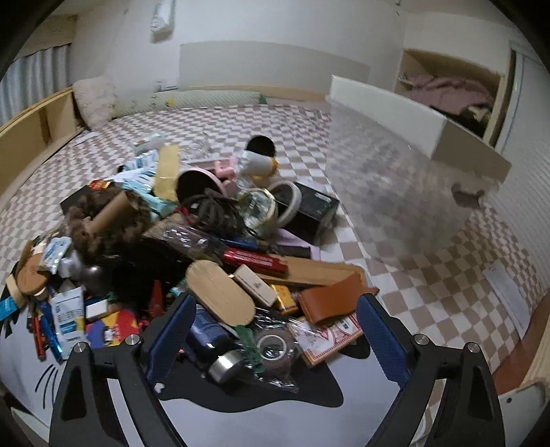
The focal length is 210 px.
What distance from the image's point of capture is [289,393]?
18.2cm

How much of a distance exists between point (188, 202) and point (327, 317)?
221 mm

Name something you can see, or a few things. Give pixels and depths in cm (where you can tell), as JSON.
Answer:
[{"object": "dark cords", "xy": [217, 213]}, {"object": "brown leather wallet", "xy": [332, 303], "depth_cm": 24.1}, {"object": "wooden brush", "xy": [220, 292], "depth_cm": 22.4}]

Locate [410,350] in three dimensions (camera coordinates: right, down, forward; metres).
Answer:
(0.051, 0.043, 0.060)

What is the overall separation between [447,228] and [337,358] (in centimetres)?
28.4

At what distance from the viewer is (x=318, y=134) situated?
0.751m

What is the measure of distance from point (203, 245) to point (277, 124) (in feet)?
2.379

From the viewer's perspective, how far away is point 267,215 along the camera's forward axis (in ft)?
0.985

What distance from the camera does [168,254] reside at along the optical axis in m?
0.225

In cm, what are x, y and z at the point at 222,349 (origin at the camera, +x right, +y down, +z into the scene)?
(-5.3, 10.8, 17.9)

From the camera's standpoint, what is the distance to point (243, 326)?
19.2 centimetres

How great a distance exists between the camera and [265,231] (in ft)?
1.018

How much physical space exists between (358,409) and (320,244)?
0.260 meters

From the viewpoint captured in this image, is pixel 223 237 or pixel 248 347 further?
pixel 223 237

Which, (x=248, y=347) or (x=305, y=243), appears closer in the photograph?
(x=248, y=347)

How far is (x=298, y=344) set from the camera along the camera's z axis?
0.211 m

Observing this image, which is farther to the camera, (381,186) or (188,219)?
(381,186)

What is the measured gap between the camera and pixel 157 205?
0.305 m
